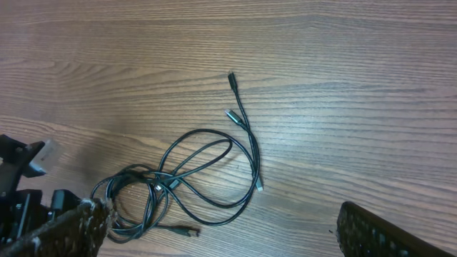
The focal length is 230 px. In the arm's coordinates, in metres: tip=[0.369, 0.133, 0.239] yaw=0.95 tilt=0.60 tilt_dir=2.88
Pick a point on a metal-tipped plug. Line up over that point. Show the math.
Metal-tipped plug: at (230, 113)
Spot straight below the gripper: (266, 172)
Offset right in the picture ~ -0.053 m
Offset up in the picture ~ 0.088 m
Picture right, in the arm's axes = (cos(yaw), sin(yaw)) = (cos(0.95), sin(0.95)) = (0.582, 0.813)
Picture up, in the arm's axes = (-sin(yaw), cos(yaw)) = (-0.813, 0.582)
Move = offset right * picture right + offset up * picture up = -0.053 * (0.582, 0.813) + 0.088 * (-0.813, 0.582) = (-0.102, 0.008) m
Goal = tip + move = (0.369, 0.133) + (-0.102, 0.008) = (0.267, 0.141) m
Length of the move = sqrt((-0.102)**2 + 0.008**2) = 0.102 m
Lined up already (within 0.02 m)? 0.102 >= 0.02, so no
